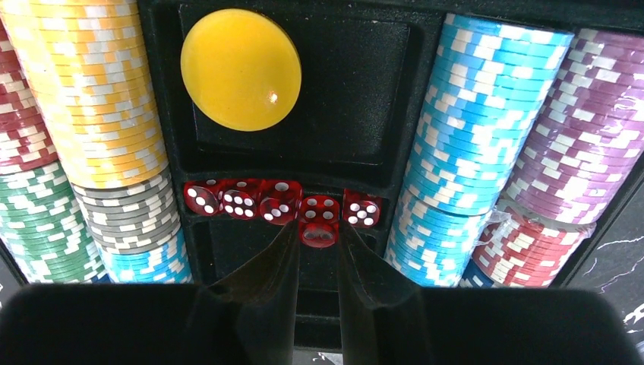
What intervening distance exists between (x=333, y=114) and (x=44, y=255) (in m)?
0.148

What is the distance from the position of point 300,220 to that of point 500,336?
13.0 centimetres

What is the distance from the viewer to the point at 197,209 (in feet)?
0.517

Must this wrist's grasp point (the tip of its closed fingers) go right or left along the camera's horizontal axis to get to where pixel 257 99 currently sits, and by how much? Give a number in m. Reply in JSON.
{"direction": "left", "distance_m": 0.020}

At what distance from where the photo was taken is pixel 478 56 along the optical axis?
10.0 centimetres

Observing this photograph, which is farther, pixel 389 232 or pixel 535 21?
pixel 389 232

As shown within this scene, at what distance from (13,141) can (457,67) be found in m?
0.163

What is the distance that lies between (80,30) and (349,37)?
0.091 metres

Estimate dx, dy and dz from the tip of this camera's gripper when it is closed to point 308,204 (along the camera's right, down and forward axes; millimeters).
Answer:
(1, -9, 6)

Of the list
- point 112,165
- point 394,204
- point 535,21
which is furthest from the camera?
point 394,204

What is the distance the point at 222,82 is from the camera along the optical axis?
13.6 cm

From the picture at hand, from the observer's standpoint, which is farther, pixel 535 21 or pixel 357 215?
pixel 357 215

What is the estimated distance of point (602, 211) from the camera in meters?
0.130

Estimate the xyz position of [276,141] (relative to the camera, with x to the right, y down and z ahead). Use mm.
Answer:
(-22, -21, 158)

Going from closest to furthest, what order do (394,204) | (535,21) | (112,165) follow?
(535,21) → (112,165) → (394,204)

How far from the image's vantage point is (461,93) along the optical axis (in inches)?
4.25

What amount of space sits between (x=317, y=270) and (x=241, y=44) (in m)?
0.136

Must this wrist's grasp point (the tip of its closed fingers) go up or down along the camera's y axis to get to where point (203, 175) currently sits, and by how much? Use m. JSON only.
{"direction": "up", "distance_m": 0.022}

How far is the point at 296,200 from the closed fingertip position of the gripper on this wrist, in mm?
12

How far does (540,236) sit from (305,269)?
127mm

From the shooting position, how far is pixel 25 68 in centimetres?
10.5

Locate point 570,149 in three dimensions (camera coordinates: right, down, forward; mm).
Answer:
(89, -13, 117)

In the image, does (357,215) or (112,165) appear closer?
(112,165)

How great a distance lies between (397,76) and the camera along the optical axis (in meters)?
0.139

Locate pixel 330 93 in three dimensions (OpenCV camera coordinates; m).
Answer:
(0.004, -0.040, 0.144)

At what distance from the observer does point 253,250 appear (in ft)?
0.651

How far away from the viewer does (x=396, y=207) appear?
0.153 metres
